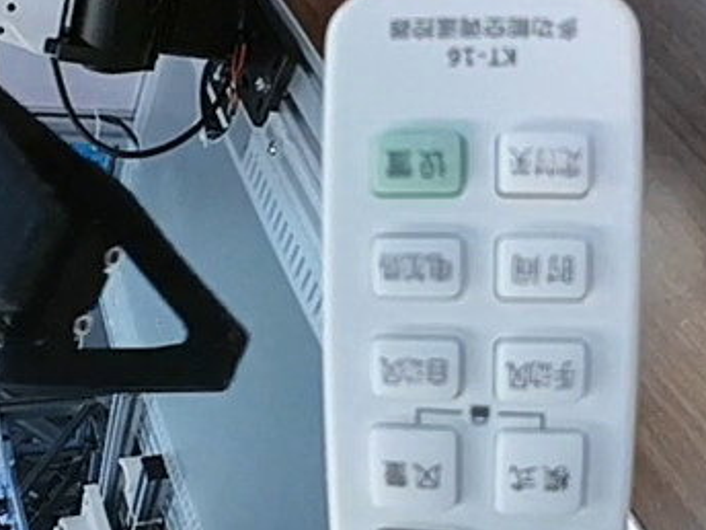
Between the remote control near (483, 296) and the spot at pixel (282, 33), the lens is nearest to the remote control near (483, 296).
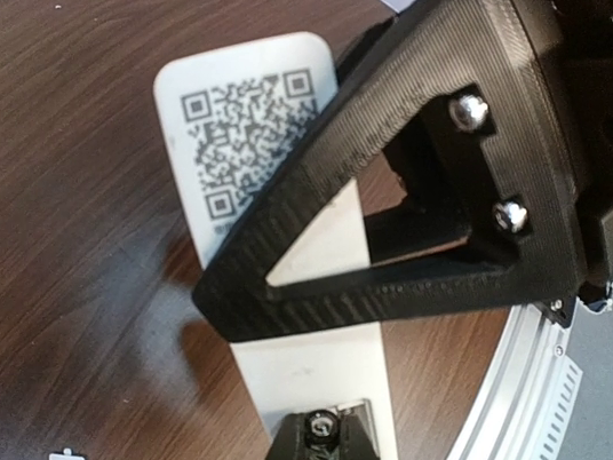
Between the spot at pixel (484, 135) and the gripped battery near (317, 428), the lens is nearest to the spot at pixel (484, 135).
